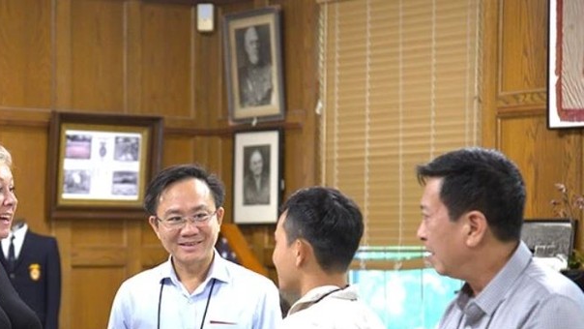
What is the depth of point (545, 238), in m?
6.965
